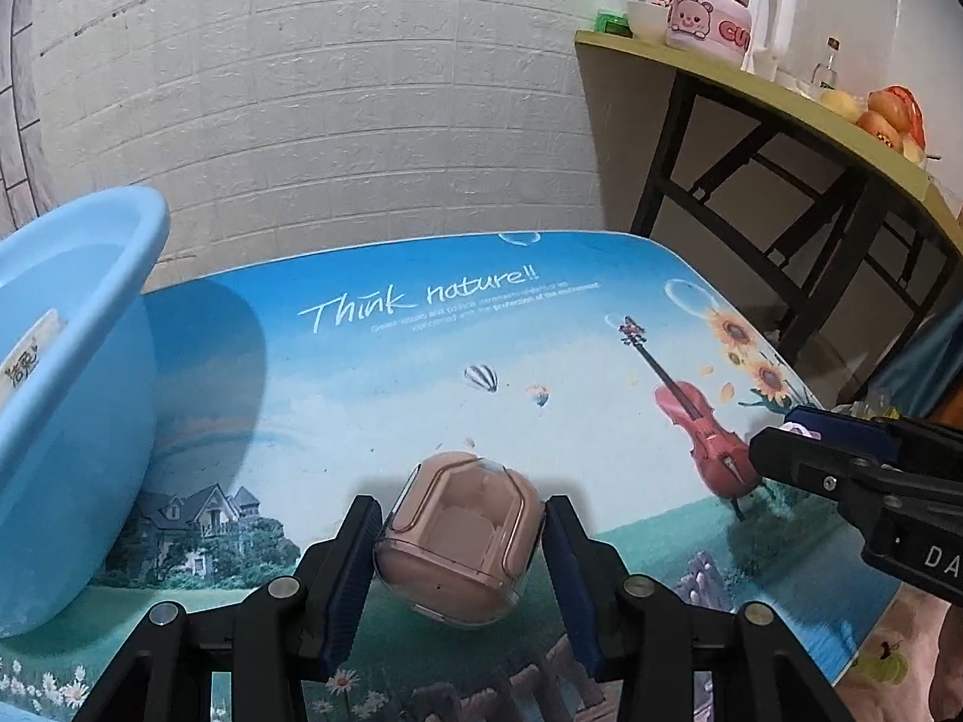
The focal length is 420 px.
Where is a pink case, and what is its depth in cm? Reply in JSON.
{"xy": [458, 538], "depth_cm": 9.9}
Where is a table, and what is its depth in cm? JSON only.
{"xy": [360, 370], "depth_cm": 20.2}
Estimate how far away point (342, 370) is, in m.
0.201
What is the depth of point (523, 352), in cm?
22.0
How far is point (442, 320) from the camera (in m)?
0.233
